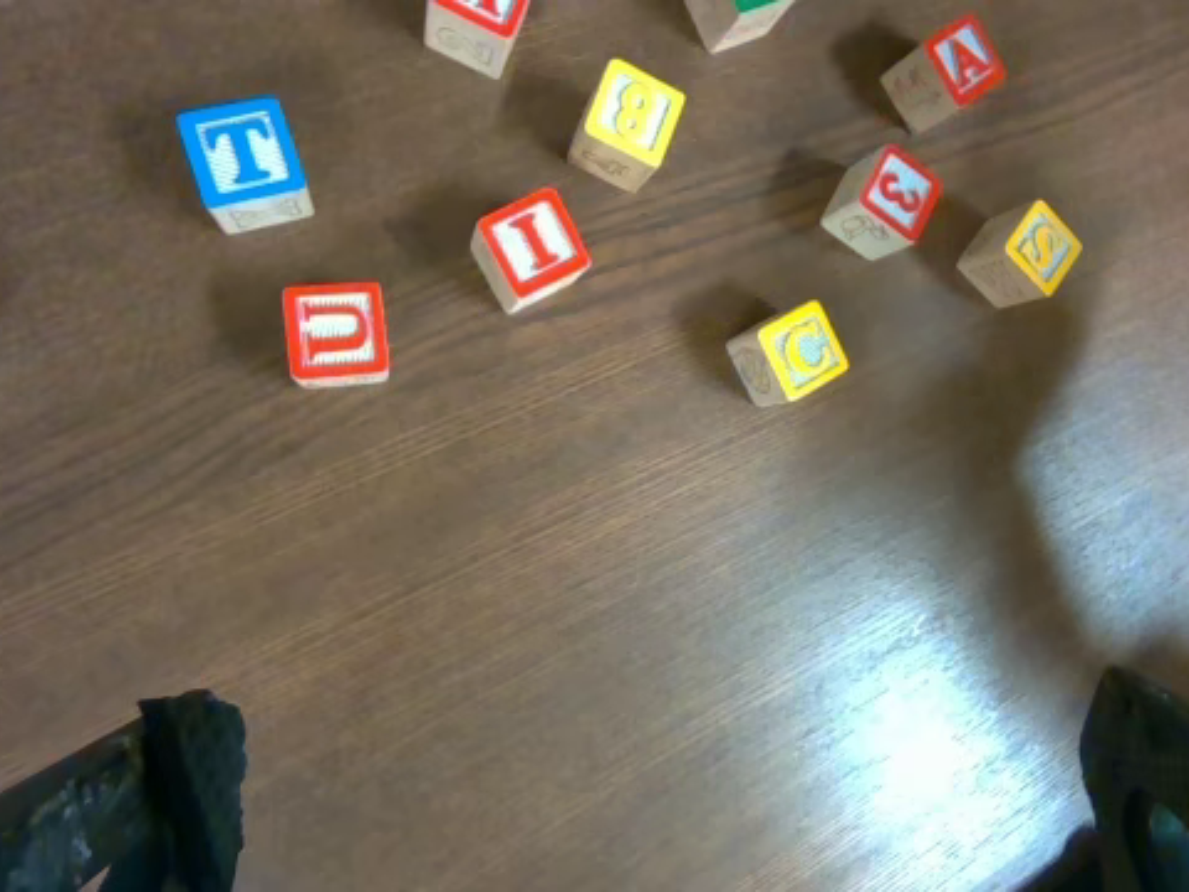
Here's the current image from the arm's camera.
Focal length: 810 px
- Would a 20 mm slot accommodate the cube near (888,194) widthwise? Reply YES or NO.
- NO
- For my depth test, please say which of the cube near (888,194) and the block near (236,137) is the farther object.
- The cube
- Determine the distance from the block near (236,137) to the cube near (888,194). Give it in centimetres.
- About 23.4 cm
